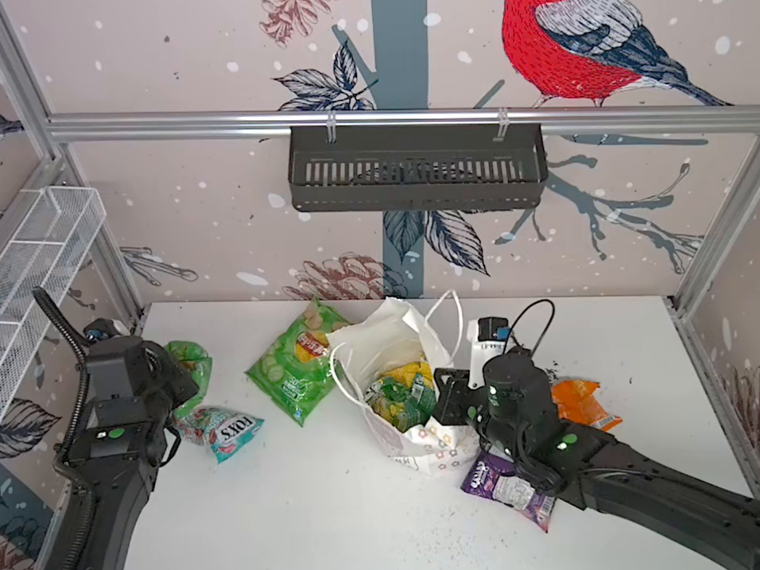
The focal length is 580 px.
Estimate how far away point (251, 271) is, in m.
1.21
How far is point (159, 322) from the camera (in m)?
1.21
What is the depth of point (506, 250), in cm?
117.8
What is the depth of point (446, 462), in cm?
95.8
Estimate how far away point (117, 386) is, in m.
0.62
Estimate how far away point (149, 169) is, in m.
1.02
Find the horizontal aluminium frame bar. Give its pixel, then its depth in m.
(326, 119), 0.914 m
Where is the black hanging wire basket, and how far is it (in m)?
(331, 172), 0.948 m
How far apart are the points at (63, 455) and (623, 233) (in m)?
1.03
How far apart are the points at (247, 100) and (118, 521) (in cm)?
71.2
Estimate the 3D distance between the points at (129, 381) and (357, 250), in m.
0.65
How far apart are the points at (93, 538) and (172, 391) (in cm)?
29.1
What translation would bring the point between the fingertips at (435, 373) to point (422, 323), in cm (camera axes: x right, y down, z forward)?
-1.8, -7.1, 0.3
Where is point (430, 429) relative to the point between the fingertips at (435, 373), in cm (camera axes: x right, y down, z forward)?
-0.9, 7.8, -2.4
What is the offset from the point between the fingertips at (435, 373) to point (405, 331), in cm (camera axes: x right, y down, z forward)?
-4.0, -6.2, 4.3
